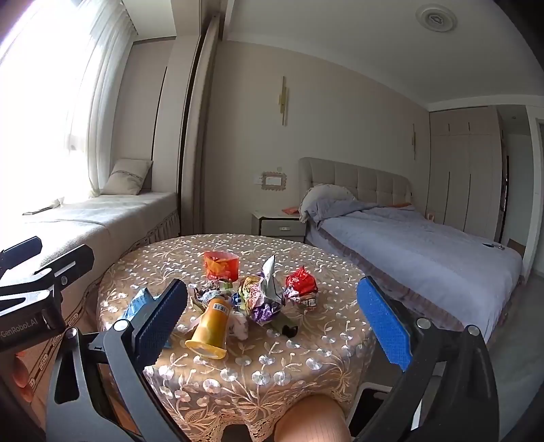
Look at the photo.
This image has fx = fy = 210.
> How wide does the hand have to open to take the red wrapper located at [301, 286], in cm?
6.8 cm
